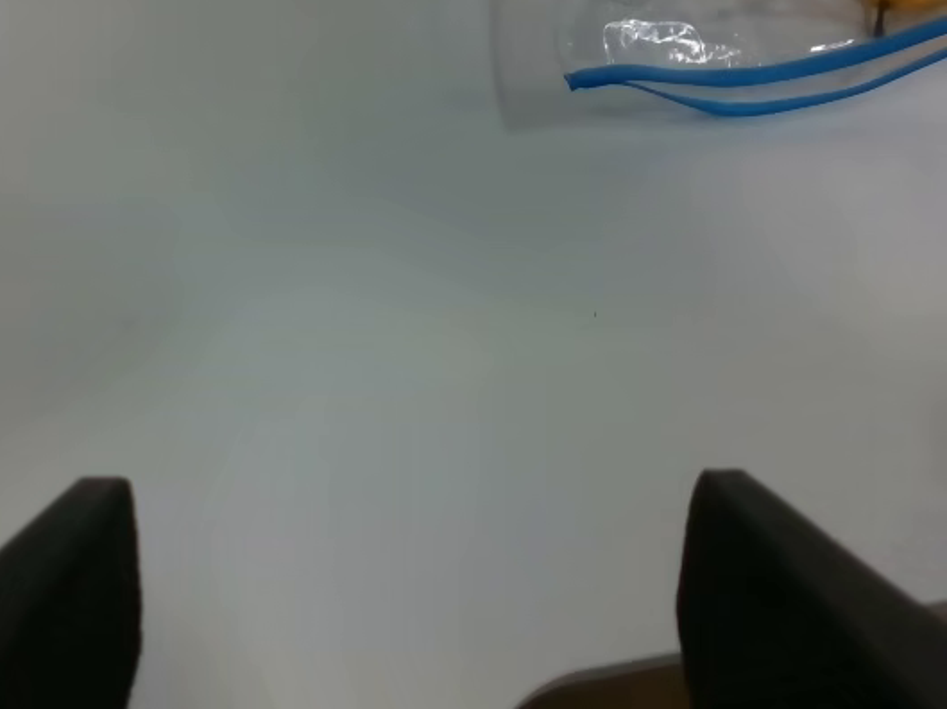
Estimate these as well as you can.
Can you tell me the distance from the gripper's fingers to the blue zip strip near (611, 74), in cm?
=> 39.2
